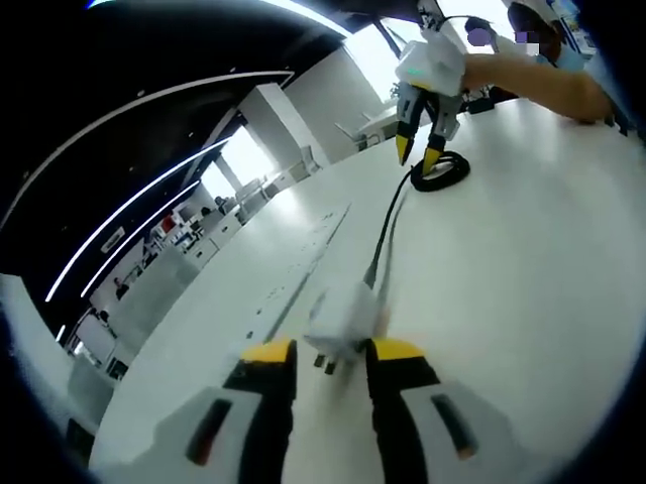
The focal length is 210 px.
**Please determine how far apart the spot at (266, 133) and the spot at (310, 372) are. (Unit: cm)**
about 454.3 cm

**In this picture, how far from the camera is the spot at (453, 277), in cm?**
about 13.3 cm

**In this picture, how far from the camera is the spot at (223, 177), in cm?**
about 549.0 cm

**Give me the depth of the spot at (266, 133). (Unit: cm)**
about 385.3 cm

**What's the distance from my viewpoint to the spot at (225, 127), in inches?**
about 169.2 in

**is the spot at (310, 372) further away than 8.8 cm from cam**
yes

